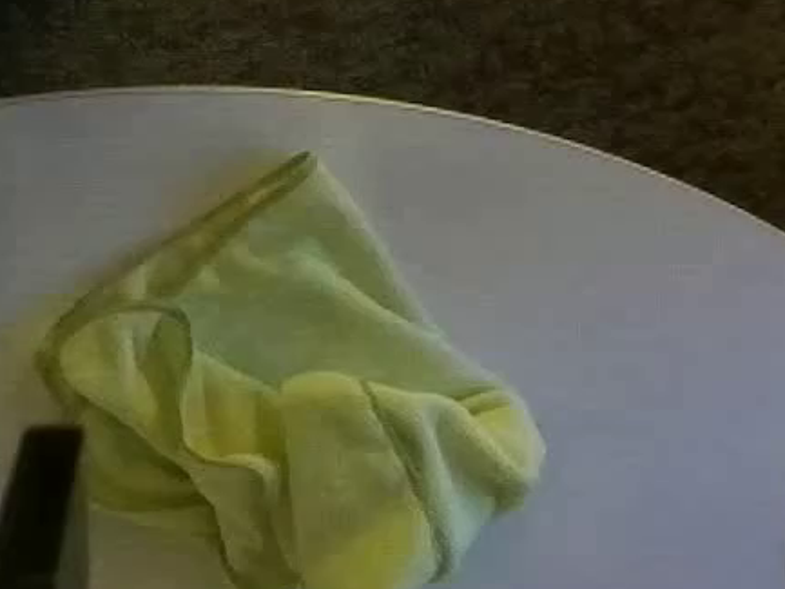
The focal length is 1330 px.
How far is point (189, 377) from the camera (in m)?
0.588
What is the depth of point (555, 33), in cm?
142.6
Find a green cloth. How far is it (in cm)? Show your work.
Pixel: (300, 408)
Edge pixels: (148, 530), (420, 304)
Apparent size = sqrt((420 - 148)^2 + (530 - 304)^2) = 354 px
Physical size: about 16.5 cm
Depth = focal length * physical size / apparent size = 1330 * 16.5 / 354 = 62.0 cm
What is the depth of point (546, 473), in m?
0.667
